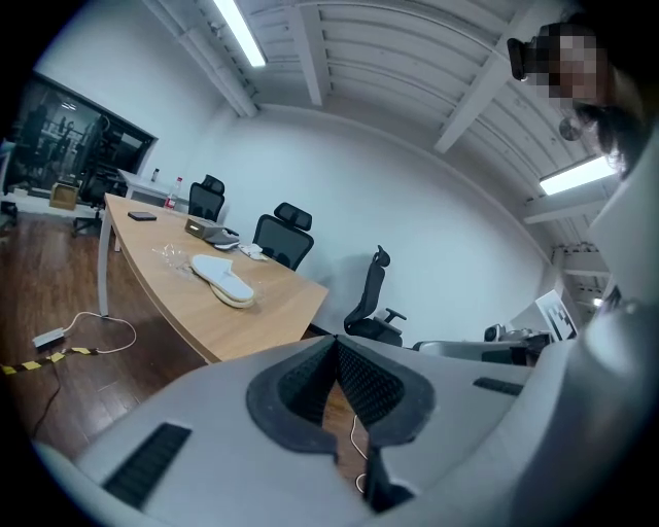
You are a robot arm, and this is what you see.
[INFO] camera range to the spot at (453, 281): 1.68 m
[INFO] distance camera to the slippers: 0.39 m
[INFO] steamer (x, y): not found
